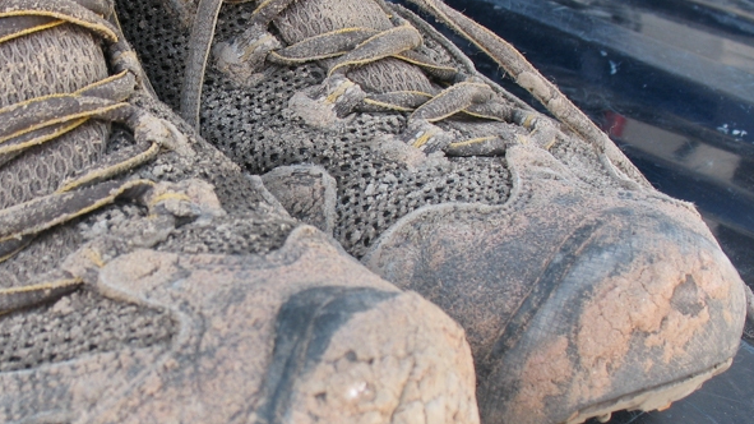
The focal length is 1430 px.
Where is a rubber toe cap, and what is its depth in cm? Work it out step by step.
Location: (614, 323)
Opposite edges: (484, 415), (721, 250)
Size in the image = sqrt((721 - 484)**2 + (415 - 250)**2) = 289 px
Real size ~ 6.9 cm
Depth = focal length * real size / size in the image = 1430 * 6.9 / 289 = 34.1 cm
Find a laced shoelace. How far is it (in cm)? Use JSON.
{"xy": [374, 42], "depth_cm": 43.5}
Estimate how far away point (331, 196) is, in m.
0.40
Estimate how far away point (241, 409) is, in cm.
29.8
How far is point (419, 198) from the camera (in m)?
0.38
